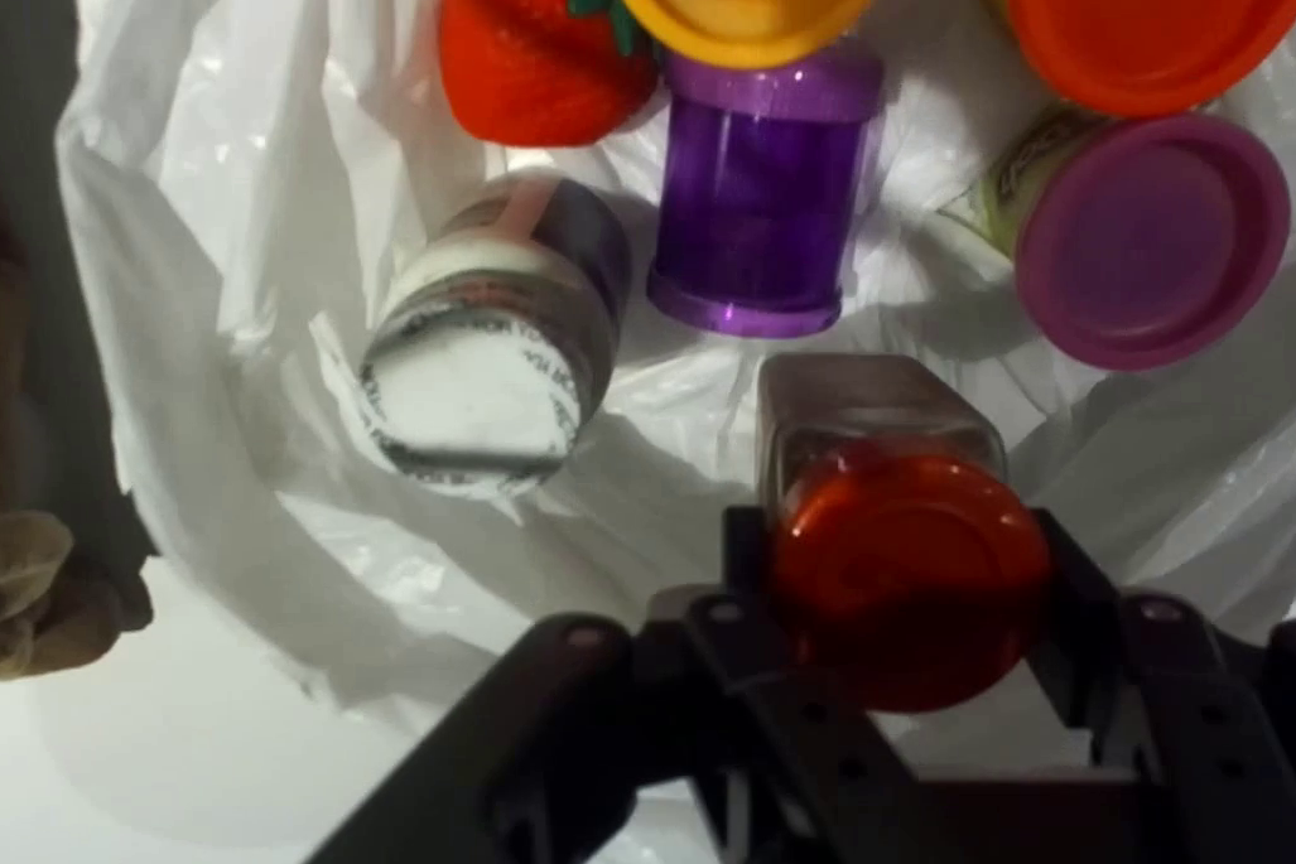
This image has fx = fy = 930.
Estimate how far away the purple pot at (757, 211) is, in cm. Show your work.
Actual size ≈ 4.2 cm
Edge pixels: (664, 179), (860, 193)
Apparent size = √((860 − 664)² + (193 − 179)²) = 196 px
Distance = focal length × actual size / apparent size = 930 × 4.2 / 196 = 19.9 cm
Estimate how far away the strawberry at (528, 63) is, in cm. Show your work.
Actual size ≈ 4.2 cm
Edge pixels: (439, 63), (654, 63)
Apparent size = 654 − 439 = 215 px
Distance = focal length × actual size / apparent size = 930 × 4.2 / 215 = 18.2 cm
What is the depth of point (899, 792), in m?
0.084
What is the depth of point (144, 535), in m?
0.280
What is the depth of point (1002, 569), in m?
0.143
